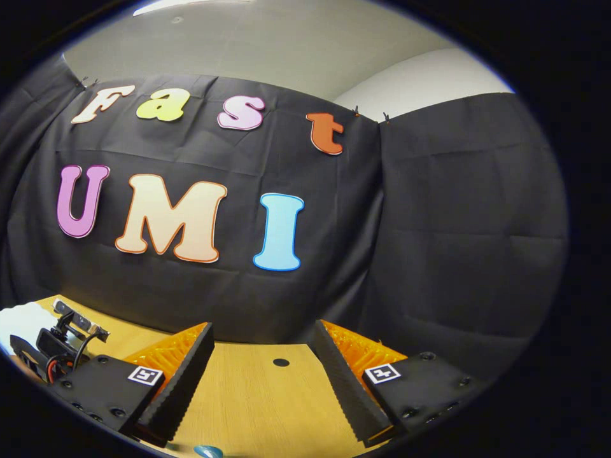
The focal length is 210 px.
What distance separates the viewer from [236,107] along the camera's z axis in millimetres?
717

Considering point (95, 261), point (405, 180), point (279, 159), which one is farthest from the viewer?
point (405, 180)

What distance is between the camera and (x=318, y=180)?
0.820 metres

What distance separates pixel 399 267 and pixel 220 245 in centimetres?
71.1

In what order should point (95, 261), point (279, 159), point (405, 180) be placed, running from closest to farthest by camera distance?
point (95, 261) → point (279, 159) → point (405, 180)

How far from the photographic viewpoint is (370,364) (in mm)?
84

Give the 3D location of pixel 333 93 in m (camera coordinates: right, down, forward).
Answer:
(0.457, -1.924, 2.052)

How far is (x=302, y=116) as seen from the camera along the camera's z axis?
33.20 inches

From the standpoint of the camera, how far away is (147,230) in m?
0.511

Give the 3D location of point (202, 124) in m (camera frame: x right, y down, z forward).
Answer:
(-0.387, -0.489, 0.648)

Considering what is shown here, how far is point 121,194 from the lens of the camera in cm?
46.7

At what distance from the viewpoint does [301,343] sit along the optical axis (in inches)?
29.48

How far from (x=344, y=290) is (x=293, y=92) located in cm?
114.0

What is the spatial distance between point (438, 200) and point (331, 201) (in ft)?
1.534

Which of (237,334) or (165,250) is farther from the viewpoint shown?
(237,334)

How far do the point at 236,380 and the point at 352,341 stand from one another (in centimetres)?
53.9

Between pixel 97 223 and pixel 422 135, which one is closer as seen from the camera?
pixel 97 223

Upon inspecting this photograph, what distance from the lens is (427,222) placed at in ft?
2.424

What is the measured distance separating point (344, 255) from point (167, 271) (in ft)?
2.243

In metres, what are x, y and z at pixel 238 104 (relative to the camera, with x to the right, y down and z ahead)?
(-0.266, -0.646, 0.725)

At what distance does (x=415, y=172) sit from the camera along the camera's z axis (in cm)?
82.6

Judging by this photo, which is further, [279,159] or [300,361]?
[279,159]

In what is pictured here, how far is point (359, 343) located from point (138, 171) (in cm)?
78.5
